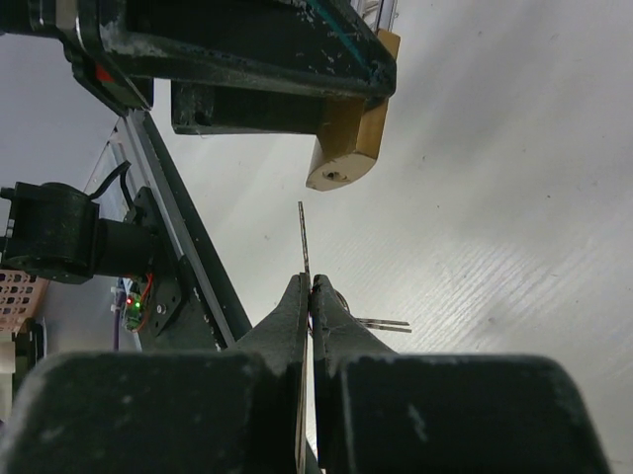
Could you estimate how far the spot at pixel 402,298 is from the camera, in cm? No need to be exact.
It's about 24 centimetres away.
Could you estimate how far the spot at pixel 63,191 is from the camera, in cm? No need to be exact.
I'd say 36 centimetres.
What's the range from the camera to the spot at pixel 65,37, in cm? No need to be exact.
Depth: 10 centimetres.
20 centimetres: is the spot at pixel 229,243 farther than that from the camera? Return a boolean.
true
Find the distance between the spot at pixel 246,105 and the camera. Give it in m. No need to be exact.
The camera is 0.17 metres from the spot at pixel 246,105.
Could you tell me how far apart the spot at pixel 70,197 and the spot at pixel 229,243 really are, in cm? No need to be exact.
I'd say 16 centimetres.
